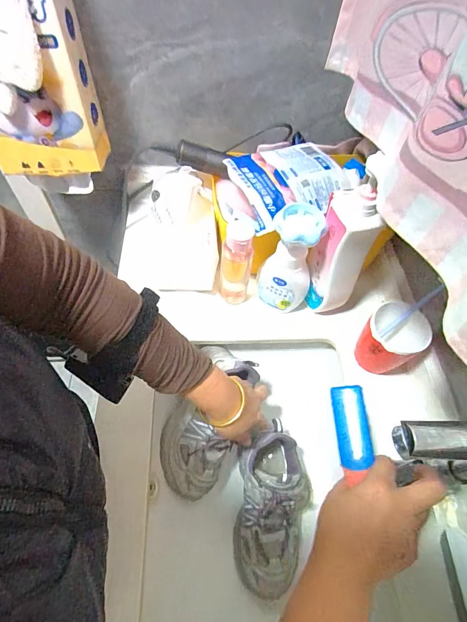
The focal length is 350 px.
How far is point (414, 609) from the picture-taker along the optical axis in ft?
1.363

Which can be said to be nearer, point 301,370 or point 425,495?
point 425,495

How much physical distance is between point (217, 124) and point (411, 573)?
0.736m

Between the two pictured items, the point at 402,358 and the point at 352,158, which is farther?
the point at 352,158

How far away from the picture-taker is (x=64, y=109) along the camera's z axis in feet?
1.600

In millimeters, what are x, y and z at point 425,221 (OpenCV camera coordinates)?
(166, -78, 302)

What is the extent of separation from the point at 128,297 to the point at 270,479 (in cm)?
32.4

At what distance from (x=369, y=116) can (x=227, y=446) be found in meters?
0.468

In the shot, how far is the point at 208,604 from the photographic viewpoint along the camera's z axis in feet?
1.465

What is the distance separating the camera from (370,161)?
0.403m

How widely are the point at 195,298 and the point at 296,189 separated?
241 millimetres

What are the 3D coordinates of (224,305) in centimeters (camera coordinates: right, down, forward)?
(-1.6, -0.9, 60.5)

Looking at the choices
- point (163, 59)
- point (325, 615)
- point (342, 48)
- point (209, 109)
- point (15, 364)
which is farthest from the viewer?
point (209, 109)

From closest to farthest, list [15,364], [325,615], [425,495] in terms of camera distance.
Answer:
1. [15,364]
2. [325,615]
3. [425,495]

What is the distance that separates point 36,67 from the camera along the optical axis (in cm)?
43.1

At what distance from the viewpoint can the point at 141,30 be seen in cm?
49.4

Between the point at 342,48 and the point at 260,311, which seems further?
the point at 260,311

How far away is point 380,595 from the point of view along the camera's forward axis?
0.437 meters

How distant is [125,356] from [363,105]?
1.258 feet

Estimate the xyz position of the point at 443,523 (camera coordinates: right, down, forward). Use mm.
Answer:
(267, 270, 442)

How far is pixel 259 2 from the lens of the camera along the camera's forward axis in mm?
485

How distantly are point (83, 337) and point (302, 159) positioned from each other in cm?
44.6

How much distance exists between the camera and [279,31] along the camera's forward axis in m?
0.513
